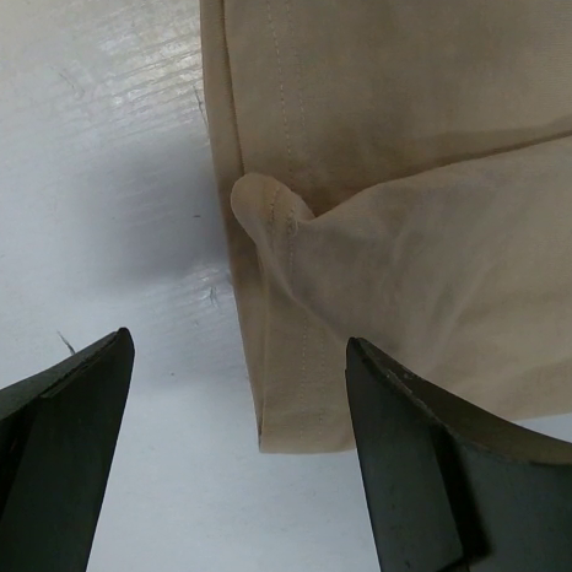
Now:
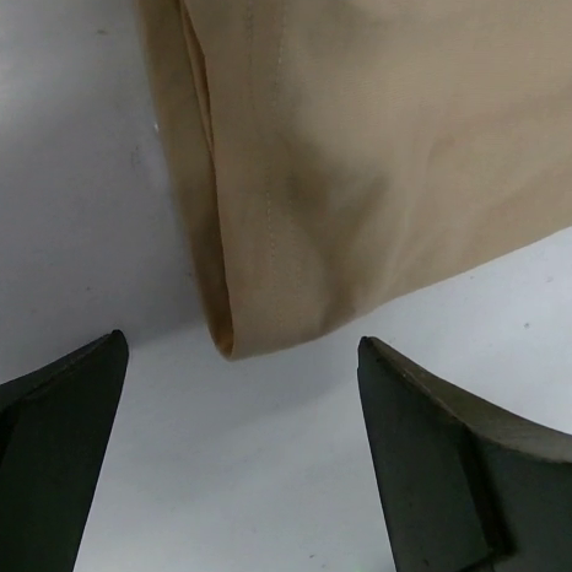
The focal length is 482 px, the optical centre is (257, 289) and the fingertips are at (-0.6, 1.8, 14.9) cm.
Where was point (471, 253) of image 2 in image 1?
[508, 408]
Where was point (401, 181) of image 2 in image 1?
[413, 349]
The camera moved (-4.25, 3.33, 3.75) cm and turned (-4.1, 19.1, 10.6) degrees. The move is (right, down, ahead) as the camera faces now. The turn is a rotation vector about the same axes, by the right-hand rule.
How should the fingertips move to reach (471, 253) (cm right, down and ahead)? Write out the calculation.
Same point in image 1: (508, 408)
Lens distortion: small
With the camera's turn undone = (508, 408) rotated by (4.1, -19.1, -10.6) degrees = (339, 333)
Shift in x = 339 - 471 = -132 px
Pixels from centre = 339 - 257 = 82 px
Depth = (focal length · move right - pixels from centre · move ahead) / shift = (482 · (-4.25) - 82 · 3.75) / (-132) = (-2048.5 - 307.5) / (-132) = -2356 / (-132) = 17.8 cm
Right of the camera = (x - centre x) · depth / focal length = (471 - 257) · 17.8 / 482 = 7.9 cm
Down from the camera = (y - centre y) · depth / focal length = (253 - 289) · 17.8 / 482 = -1.3 cm
Offset = (right, down, depth) - fingertips = (7.9, -1.3, 17.8) - (-0.6, 1.8, 14.9) = (8.5, -3.1, 2.9) cm
Between the fingers? no
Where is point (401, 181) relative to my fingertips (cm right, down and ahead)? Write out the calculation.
Same point in image 1: (413, 349)
Lens distortion: small
With the camera's turn undone = (413, 349) rotated by (4.1, -19.1, -10.6) degrees = (252, 298)
Shift in x = 252 - 401 = -149 px
Pixels from centre = 252 - 257 = -5 px
Depth = (focal length · move right - pixels from centre · move ahead) / shift = (482 · (-4.25) - (-5) · 3.75) / (-149) = (-2048.5 - (-18.75)) / (-149) = -2029.75 / (-149) = 13.6 cm
Right of the camera = (x - centre x) · depth / focal length = (401 - 257) · 13.6 / 482 = 4.1 cm
Down from the camera = (y - centre y) · depth / focal length = (181 - 289) · 13.6 / 482 = -3.0 cm
Offset = (right, down, depth) - fingertips = (4.1, -3.0, 13.6) - (-0.6, 1.8, 14.9) = (4.7, -4.8, -1.3) cm
Between the fingers? no
